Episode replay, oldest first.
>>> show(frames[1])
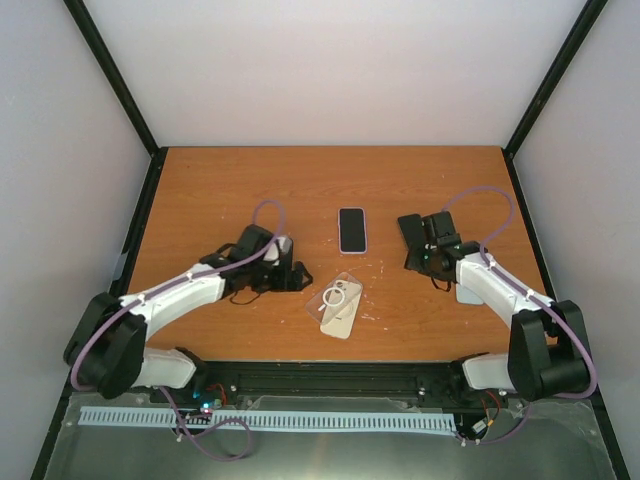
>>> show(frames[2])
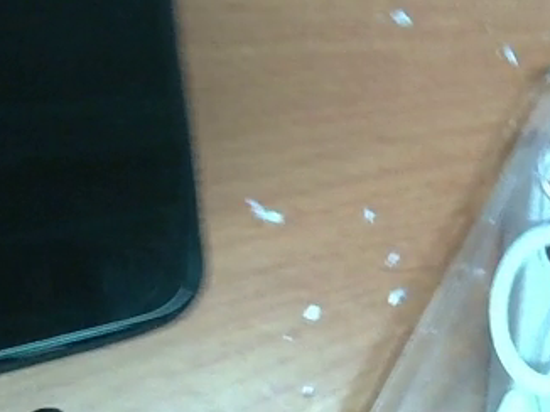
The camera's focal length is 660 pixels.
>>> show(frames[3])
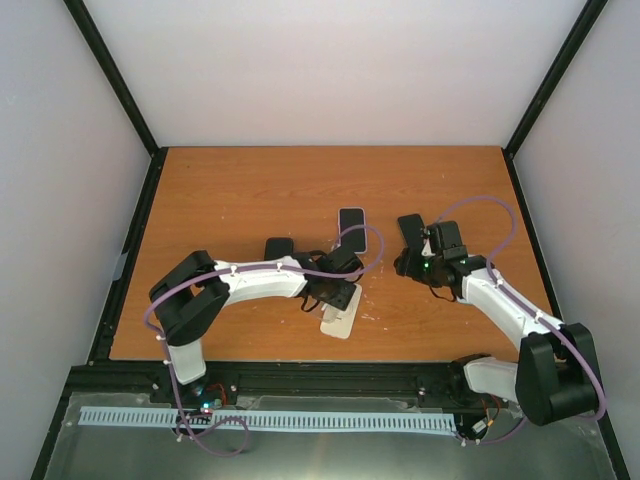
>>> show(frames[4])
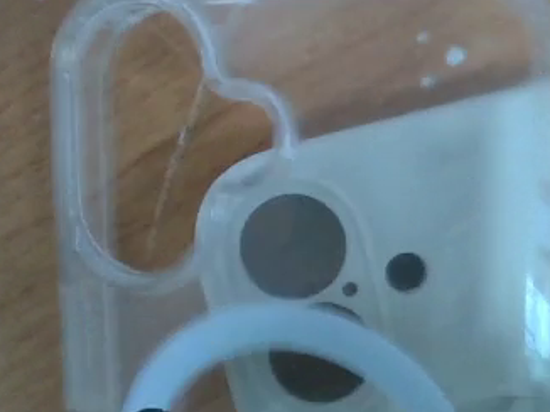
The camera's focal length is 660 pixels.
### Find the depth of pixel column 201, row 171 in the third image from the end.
16.7 centimetres

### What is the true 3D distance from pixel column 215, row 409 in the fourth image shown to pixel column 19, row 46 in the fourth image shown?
7.0 centimetres

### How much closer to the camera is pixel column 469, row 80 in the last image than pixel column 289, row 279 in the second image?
6.8 centimetres

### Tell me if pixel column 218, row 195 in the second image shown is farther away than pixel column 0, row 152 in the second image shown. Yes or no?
Yes

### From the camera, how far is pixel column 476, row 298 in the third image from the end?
21.1 centimetres

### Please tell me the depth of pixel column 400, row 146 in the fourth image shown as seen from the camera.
10.2 centimetres

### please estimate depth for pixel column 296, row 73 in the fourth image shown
11.4 centimetres

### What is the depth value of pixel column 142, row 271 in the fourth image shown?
11.8 centimetres

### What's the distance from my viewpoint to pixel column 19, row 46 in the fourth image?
11.8 centimetres

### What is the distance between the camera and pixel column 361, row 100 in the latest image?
11.4 centimetres

